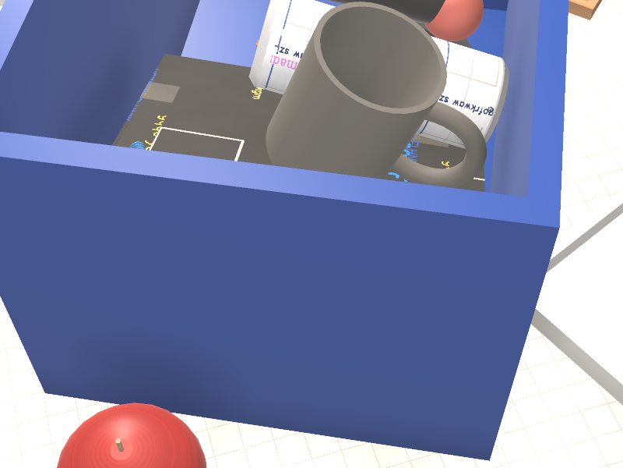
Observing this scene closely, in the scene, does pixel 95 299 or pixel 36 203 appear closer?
pixel 36 203

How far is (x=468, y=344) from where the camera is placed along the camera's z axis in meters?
0.495

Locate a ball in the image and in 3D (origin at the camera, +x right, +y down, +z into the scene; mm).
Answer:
[457, 19], at (99, -146, 718)

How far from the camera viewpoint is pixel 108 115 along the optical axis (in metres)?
0.628

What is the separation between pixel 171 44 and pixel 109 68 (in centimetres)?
13.7

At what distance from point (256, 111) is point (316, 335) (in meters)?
0.153

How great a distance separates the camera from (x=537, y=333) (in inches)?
25.16

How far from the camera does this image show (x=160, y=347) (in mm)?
549

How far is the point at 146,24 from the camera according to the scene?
681 millimetres

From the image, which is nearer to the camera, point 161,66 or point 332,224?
point 332,224

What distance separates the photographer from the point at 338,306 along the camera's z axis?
1.600 feet

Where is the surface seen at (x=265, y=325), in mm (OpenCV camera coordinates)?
(-23, 44, 513)

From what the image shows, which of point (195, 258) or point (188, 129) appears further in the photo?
point (188, 129)

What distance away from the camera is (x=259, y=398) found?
57.8cm

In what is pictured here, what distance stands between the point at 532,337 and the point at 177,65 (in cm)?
27.1

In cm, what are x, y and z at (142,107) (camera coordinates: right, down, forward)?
(-9.5, -7.1, 59.0)

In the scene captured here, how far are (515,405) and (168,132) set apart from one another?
252mm

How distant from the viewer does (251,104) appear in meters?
0.608
